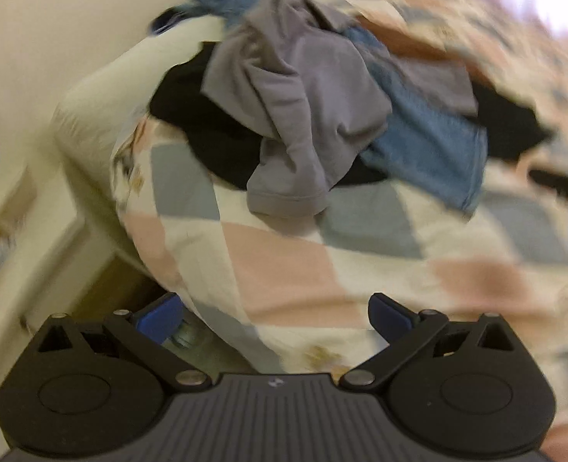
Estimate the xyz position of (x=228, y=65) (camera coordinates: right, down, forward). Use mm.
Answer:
(-74, -225, 342)

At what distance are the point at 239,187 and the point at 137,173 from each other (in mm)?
248

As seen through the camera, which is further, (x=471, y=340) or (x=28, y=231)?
(x=28, y=231)

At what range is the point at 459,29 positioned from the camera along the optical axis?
0.538 meters

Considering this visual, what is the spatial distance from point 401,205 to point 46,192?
842mm

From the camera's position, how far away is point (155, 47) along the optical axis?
55.8cm

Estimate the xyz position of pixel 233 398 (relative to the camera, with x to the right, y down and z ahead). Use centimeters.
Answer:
(-1.1, 3.6, 5.4)

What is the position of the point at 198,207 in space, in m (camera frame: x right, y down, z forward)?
(-0.123, -0.034, 0.401)

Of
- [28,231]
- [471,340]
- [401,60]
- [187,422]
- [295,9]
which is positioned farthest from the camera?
[28,231]

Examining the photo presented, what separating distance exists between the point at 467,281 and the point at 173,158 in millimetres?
472

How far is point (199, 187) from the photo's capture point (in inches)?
16.05

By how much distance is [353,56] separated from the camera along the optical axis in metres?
0.393

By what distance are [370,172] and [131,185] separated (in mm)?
431

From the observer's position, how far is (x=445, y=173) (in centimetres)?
35.1

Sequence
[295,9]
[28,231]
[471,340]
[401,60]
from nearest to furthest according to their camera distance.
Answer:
[471,340], [295,9], [401,60], [28,231]

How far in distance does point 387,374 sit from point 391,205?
12.72 inches

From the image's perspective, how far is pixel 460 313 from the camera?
0.935ft

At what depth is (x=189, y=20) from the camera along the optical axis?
1.919 ft

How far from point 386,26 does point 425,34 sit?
0.361 ft

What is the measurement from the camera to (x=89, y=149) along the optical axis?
0.574 metres

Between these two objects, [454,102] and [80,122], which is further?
[80,122]

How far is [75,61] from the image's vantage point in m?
0.515

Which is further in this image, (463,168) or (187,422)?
(463,168)
